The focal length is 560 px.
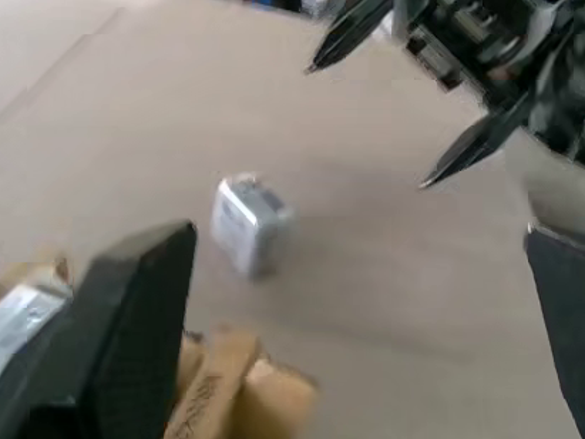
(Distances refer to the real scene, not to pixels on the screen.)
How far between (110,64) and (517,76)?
318 millimetres

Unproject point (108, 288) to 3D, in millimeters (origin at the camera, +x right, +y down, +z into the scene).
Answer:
(-24, 9, 73)

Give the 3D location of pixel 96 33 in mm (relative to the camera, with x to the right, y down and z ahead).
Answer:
(-176, -167, 503)

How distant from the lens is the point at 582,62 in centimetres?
33.8

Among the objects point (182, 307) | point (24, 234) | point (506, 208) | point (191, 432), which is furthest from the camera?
point (506, 208)

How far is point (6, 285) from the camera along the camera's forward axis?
0.205 meters

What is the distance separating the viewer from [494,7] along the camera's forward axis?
0.279 meters

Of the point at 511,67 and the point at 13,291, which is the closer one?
the point at 13,291

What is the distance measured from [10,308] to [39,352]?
144 millimetres

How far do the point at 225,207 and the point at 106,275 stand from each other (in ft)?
0.725

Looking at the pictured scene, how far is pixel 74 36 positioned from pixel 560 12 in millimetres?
389

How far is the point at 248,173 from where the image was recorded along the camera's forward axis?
1.234 ft

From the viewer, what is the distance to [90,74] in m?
0.439

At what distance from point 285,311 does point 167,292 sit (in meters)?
0.201

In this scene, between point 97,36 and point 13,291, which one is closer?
point 13,291

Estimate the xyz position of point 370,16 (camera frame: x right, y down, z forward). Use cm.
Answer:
(4.0, -10.3, 28.3)

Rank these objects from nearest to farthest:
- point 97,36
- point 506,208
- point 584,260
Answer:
point 584,260, point 506,208, point 97,36

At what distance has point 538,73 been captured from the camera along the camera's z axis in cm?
30.8

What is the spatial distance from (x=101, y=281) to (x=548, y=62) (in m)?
0.307

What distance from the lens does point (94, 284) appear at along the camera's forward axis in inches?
2.95

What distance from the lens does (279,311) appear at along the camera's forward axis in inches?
11.21

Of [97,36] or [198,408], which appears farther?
[97,36]

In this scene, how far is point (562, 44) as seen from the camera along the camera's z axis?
12.38 inches
